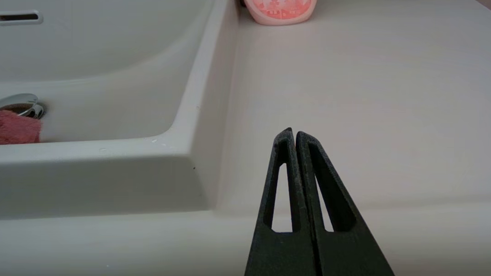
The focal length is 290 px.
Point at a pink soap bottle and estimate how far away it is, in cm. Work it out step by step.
Location: (281, 6)
Opposite edges: (246, 6), (314, 6)
Size in the image = 314 - 246 = 68 px
Physical size ~ 9.2 cm
Depth = focal length * physical size / size in the image = 290 * 9.2 / 68 = 39.2 cm
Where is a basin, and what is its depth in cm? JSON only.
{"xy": [119, 52], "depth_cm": 41.9}
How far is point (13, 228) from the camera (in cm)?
19.1
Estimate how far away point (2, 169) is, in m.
0.167
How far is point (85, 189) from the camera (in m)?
0.182
